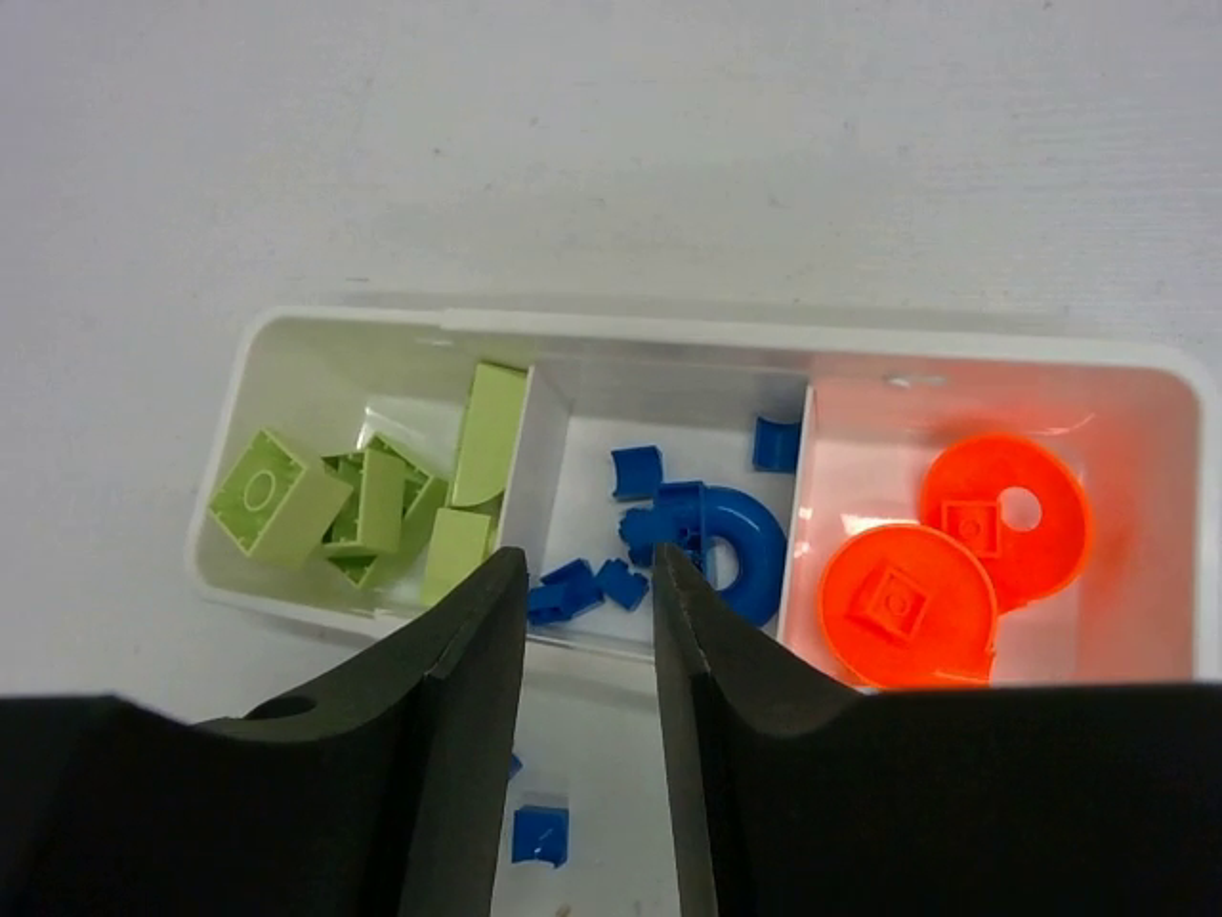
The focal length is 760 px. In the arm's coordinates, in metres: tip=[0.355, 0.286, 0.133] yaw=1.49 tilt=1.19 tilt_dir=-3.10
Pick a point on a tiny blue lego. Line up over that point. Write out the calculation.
Tiny blue lego: pixel (638, 467)
Where the gripper would land: (695, 615)
Error right in the picture ~ -0.015 m
Error up in the picture ~ 0.049 m
Picture right, in the arm's axes = (cos(yaw), sin(yaw)) = (cos(1.49), sin(1.49)) = (0.081, 0.997)
Picture up, in the arm's axes = (-sin(yaw), cos(yaw)) = (-0.997, 0.081)
Move = error right * picture right + error up * picture up = -0.015 * (0.081, 0.997) + 0.049 * (-0.997, 0.081) = (-0.050, -0.011) m
Goal = tip + move = (0.355, 0.286) + (-0.050, -0.011) = (0.305, 0.275) m
Distance to move = sqrt((-0.050)**2 + (-0.011)**2) = 0.051 m
Lined up to begin with (within 0.02 m)? 0.051 >= 0.02, so no
